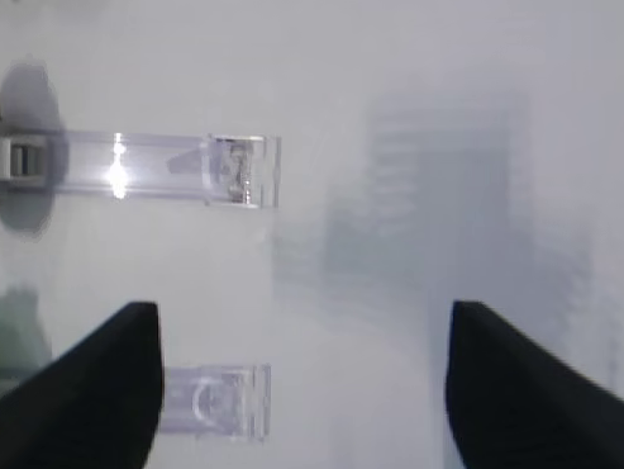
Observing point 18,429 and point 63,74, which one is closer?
point 18,429

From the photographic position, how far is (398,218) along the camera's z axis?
33.2 centimetres

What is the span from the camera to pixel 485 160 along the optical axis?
332 mm

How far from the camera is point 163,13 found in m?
0.317

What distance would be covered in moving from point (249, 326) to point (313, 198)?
7.6cm

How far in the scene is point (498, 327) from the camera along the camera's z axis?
0.348 ft

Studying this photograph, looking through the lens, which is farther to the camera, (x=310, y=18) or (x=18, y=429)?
(x=310, y=18)

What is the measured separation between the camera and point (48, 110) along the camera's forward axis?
0.318m

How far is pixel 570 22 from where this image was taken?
1.073ft

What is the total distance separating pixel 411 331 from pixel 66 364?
26.3cm

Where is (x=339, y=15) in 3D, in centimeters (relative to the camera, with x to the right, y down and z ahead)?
(1.5, -11.4, 32.1)

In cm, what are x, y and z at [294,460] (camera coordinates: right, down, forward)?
(-1.0, 12.2, 33.9)

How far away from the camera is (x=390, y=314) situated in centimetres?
33.6

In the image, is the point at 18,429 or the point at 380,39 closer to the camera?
the point at 18,429

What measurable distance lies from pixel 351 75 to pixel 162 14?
0.103 metres

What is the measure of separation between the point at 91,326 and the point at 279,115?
0.488 ft

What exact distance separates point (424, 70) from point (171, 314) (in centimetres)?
18.7

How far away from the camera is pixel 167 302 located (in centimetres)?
32.9

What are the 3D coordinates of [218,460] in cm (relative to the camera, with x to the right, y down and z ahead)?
(-5.0, 12.1, 33.7)

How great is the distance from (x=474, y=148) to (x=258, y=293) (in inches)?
5.46

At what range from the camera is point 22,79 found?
31.7cm
